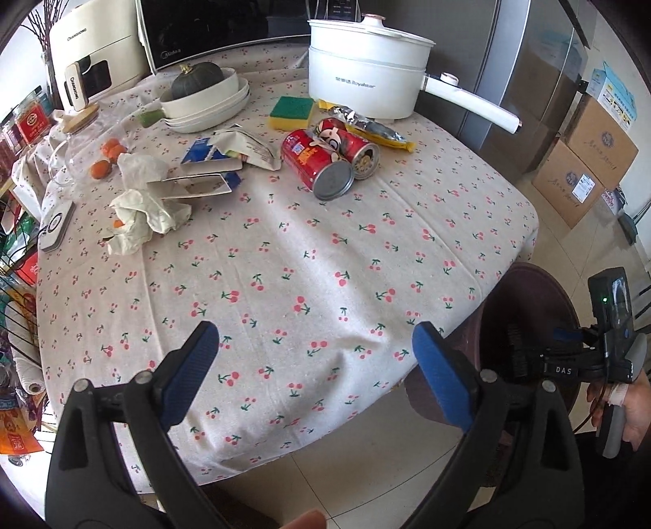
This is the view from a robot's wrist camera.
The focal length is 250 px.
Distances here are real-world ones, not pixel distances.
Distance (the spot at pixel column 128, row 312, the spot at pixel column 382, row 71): 18 inches
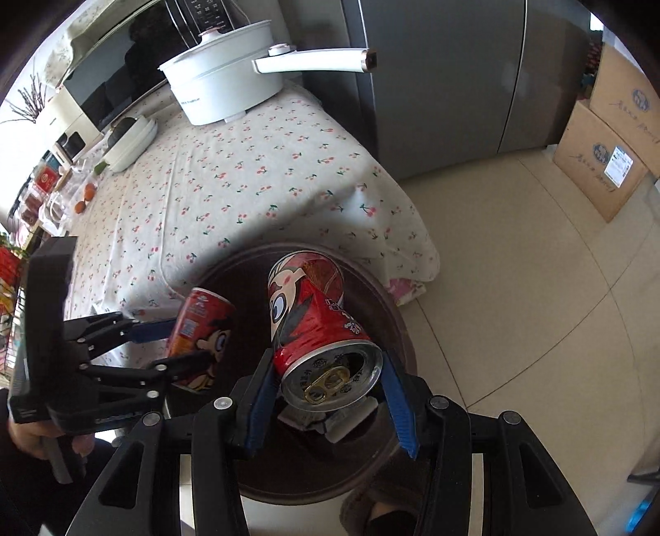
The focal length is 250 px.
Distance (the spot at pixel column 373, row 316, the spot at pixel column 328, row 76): 23 inches
